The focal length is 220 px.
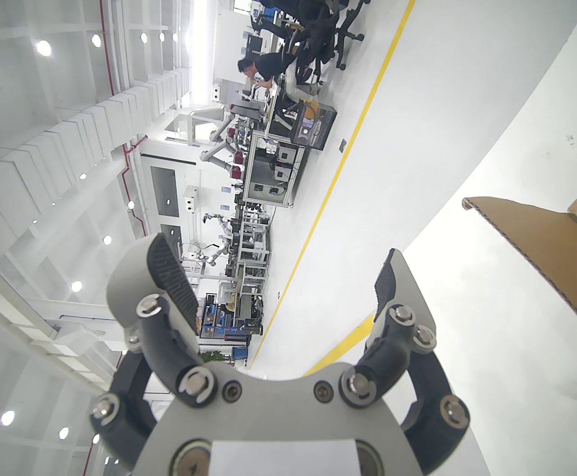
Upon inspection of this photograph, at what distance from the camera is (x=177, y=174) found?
8.690 metres

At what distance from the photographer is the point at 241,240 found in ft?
18.347

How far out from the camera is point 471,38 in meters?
0.946

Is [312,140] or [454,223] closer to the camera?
[454,223]

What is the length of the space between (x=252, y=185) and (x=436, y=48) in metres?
2.911

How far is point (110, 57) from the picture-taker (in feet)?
16.885

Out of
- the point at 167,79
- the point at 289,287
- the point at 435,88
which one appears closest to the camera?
the point at 435,88

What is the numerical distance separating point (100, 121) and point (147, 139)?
3531 mm

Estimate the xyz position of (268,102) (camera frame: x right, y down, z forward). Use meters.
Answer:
(-0.183, -1.893, 2.915)

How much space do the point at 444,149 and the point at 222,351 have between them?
7.557m

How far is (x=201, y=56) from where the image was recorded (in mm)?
7671

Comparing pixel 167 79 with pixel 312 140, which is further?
pixel 167 79

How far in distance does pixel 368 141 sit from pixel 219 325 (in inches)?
248.22

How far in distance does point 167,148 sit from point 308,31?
7709mm

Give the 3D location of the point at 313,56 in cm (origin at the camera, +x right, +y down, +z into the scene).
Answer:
(37.6, -215.3, 242.7)

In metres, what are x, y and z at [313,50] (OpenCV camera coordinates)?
(0.353, -2.122, 2.303)

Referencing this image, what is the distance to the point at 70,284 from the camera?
5.622 m

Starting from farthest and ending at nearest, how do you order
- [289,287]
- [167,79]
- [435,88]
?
[167,79]
[289,287]
[435,88]

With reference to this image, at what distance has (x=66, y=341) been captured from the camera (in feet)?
15.959

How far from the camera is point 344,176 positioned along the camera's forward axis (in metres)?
2.119

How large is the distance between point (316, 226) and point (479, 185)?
2324 millimetres

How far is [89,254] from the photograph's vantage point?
20.325 ft

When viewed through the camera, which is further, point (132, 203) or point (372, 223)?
point (132, 203)
